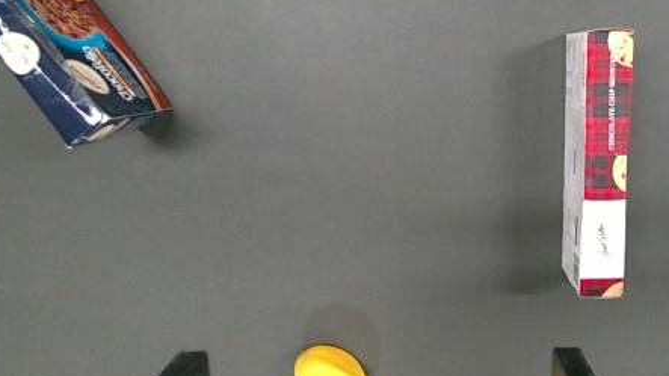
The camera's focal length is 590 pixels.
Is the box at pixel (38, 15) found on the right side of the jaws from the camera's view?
No.

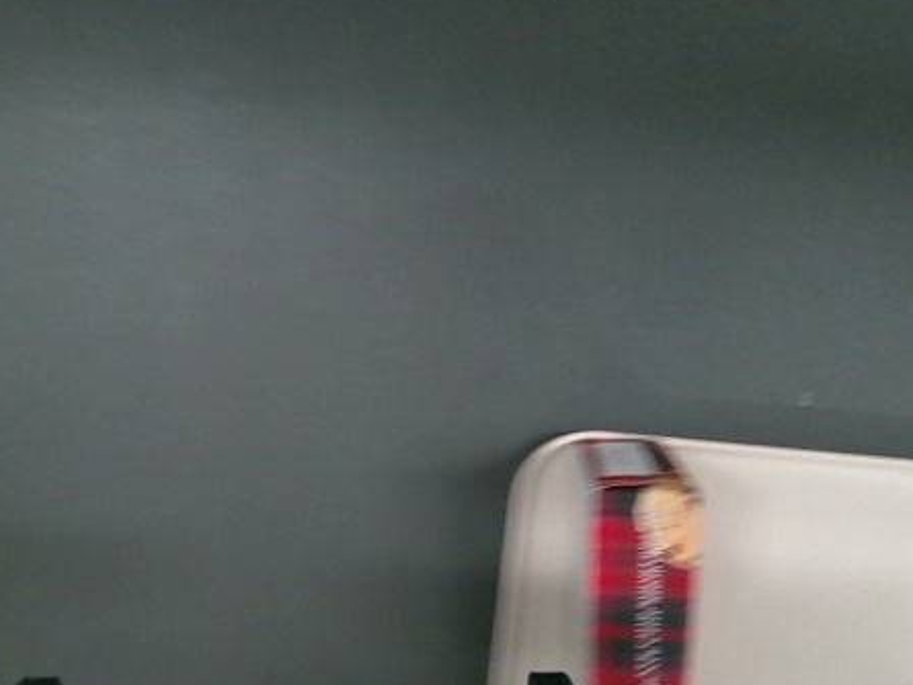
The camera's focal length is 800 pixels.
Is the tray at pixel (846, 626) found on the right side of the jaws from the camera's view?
Yes.

